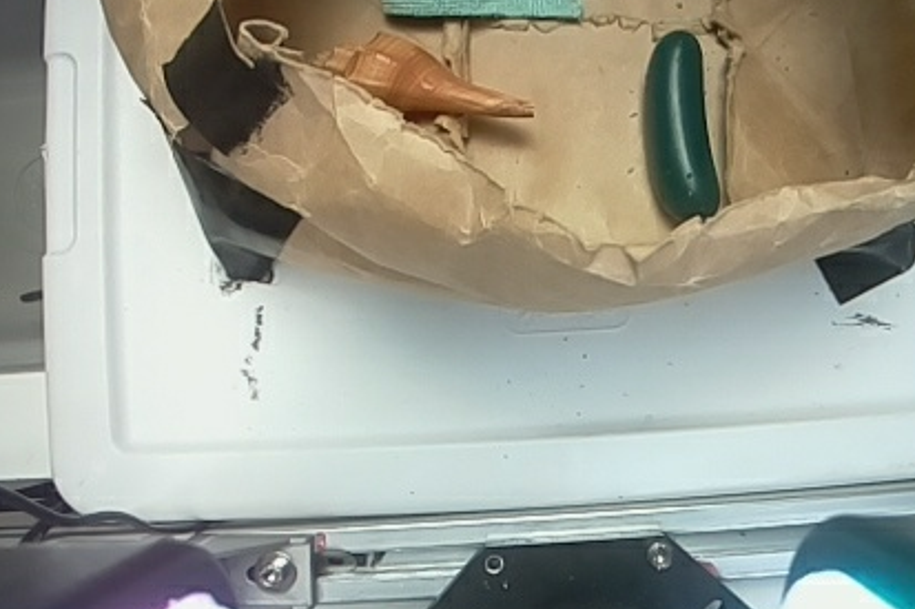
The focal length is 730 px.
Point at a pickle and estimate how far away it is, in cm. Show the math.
Position in the image: (683, 122)
Opposite edges: (644, 131), (706, 123)
Apparent size = √((706 - 644)² + (131 - 123)²) = 63 px
Actual size ≈ 2.3 cm
Distance = focal length · actual size / apparent size = 730 · 2.3 / 63 = 26.7 cm
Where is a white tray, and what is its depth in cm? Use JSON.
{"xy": [590, 430], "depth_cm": 27.8}
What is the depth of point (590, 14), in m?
0.289
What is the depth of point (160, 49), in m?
0.173
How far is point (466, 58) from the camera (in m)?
0.283
